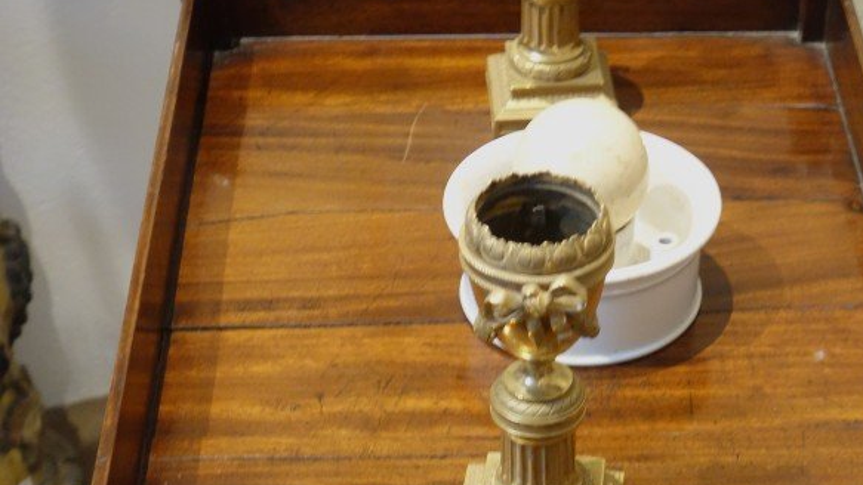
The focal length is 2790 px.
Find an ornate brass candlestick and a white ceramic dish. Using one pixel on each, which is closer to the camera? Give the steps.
Ornate brass candlestick: pixel (536, 391), depth ~ 128.9 cm
White ceramic dish: pixel (643, 247), depth ~ 146.9 cm
Compare the depths: 128.9 < 146.9
Answer: ornate brass candlestick
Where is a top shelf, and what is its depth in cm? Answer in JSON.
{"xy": [393, 374], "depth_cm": 144.4}
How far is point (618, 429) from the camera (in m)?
1.421
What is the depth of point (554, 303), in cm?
125.0
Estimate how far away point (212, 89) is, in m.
1.645
